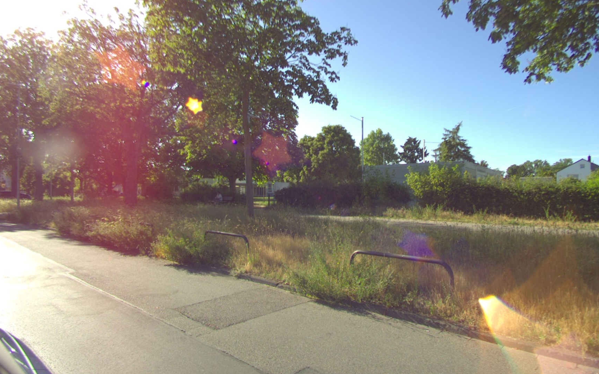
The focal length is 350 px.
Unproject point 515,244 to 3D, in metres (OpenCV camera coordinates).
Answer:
(4.33, 1.13, 6.97)

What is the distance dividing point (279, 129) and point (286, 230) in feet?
64.1

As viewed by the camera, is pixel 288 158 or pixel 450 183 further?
pixel 288 158

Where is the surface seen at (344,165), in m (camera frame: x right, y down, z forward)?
(5.00, -2.27, 38.38)

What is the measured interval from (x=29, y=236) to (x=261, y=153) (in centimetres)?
1598

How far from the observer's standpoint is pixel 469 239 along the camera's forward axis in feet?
24.1

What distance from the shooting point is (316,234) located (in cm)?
903

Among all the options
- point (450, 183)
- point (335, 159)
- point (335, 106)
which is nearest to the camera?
point (335, 106)

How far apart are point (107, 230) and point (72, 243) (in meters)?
1.74

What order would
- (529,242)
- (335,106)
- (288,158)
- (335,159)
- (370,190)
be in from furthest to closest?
(335,159), (288,158), (370,190), (335,106), (529,242)

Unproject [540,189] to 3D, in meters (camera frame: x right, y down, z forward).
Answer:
(9.18, 0.09, 13.22)

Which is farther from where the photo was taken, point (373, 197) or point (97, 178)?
point (97, 178)

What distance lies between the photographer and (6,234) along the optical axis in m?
12.3

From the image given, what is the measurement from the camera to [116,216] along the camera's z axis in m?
10.8

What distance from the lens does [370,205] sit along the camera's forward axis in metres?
17.2

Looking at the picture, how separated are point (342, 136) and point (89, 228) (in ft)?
101

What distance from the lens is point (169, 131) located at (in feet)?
61.3

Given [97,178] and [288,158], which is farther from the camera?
[97,178]

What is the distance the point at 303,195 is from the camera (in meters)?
21.0

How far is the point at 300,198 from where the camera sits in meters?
20.9

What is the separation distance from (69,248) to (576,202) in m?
16.5

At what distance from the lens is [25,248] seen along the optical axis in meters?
9.23

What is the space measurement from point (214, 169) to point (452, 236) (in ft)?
77.9
